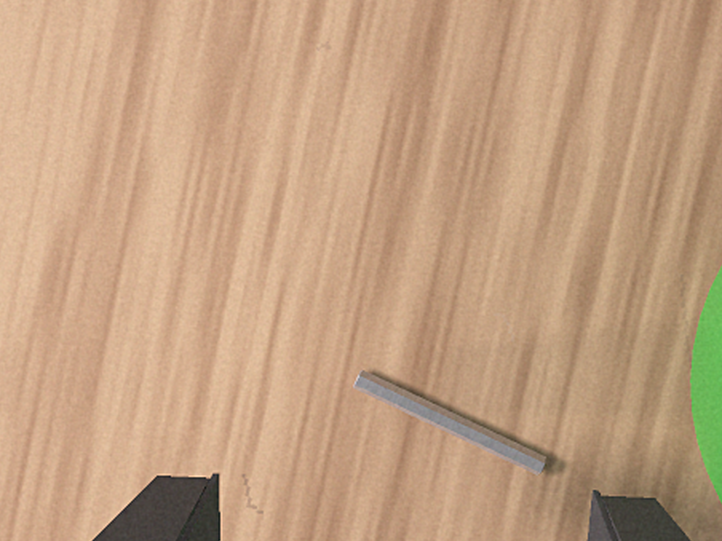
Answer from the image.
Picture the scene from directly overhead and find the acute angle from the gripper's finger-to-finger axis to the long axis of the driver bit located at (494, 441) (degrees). 23
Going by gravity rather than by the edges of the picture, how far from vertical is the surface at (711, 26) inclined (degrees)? 90
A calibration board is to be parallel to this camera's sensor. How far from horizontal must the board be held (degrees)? 4
